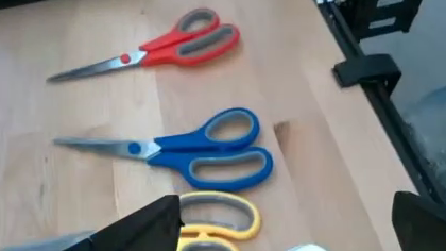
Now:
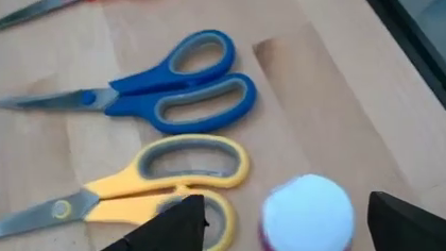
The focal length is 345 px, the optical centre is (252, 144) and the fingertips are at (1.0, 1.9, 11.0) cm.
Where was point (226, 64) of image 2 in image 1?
[251, 138]
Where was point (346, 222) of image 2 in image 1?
out of view
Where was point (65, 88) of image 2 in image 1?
[116, 137]
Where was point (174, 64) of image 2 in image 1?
[209, 131]
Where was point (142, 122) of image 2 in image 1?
[177, 175]
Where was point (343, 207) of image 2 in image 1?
out of view
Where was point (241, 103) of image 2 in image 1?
[260, 172]
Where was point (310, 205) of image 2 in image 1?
out of view
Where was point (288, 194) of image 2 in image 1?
out of view
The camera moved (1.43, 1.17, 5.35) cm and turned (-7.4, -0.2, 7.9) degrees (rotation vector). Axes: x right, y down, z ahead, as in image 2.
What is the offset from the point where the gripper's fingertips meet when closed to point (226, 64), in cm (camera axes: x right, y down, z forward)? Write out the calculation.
Match in image 1: (251, 138)
Lens distortion: small
Corrected for the turn = (251, 138) rotated by (7.4, 0.2, -7.9) degrees = (248, 93)
Parallax in y = 93 - 64 = 29 px
Pixels from centre = 93 - 144 = -51 px
Depth = (focal length · move down - pixels from centre · move ahead) / parallax = (345 · 1.17 - (-51) · 5.35) / 29 = (403.65 - (-272.85)) / 29 = 676.5 / 29 = 23.3 cm
Right of the camera = (x - centre x) · depth / focal length = (226 - 252) · 23.3 / 345 = -1.8 cm
Down from the camera = (y - centre y) · depth / focal length = (64 - 144) · 23.3 / 345 = -5.4 cm
From the fingertips = (right, down, depth) - fingertips = (-1.8, -5.4, 23.3) - (1.0, 1.9, 11.0) = (-2.8, -7.3, 12.3) cm
Between the fingers? no
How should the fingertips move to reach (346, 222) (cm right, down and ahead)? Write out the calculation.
Match in image 1: out of view, so can't triangulate
Estimated depth ≈ 9.6 cm
Right of the camera = (x - centre x) · depth / focal length = (346 - 252) · 9.6 / 345 = 2.6 cm
Down from the camera = (y - centre y) · depth / focal length = (222 - 144) · 9.6 / 345 = 2.2 cm
From the fingertips = (right, down, depth) - fingertips = (2.6, 2.2, 9.6) - (1.0, 1.9, 11.0) = (1.6, 0.3, -1.4) cm
Between the fingers? yes
